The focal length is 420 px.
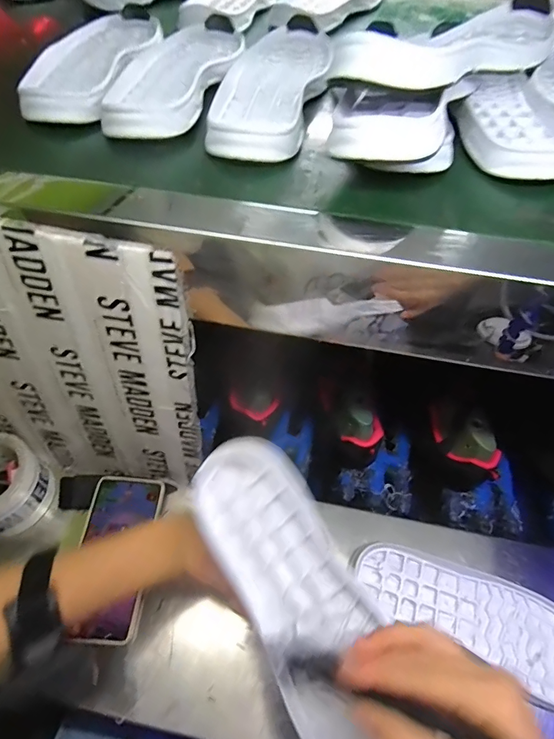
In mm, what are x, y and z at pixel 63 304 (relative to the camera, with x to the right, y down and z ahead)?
(-172, -52, 340)

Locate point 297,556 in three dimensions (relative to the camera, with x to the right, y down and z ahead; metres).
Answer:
(0.015, 0.141, 0.319)

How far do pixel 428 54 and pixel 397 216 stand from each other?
0.346 feet

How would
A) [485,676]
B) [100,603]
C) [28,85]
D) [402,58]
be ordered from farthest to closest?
1. [28,85]
2. [100,603]
3. [402,58]
4. [485,676]

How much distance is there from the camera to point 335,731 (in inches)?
11.73

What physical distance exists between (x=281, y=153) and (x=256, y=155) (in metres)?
0.022

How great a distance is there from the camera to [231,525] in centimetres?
34.0

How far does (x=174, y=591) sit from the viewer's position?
0.459m

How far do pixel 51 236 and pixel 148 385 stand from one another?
15.0cm

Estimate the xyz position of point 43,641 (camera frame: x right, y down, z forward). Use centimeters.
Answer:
(-18.4, 21.4, 33.2)

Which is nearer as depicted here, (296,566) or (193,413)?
(296,566)

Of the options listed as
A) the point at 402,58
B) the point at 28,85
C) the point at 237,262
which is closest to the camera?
the point at 402,58

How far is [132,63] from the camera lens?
425 millimetres

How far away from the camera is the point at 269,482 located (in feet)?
1.104

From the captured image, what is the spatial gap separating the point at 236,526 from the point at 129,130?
1.124ft

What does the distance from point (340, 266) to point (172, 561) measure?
1.550 feet

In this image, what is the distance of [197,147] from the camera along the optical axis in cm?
37.1

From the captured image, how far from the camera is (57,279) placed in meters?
0.322

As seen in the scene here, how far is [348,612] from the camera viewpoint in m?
0.305

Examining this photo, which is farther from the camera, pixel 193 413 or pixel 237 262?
pixel 237 262

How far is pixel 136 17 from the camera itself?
53.1cm

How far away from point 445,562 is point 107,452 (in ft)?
1.340

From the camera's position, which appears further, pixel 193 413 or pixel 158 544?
pixel 193 413
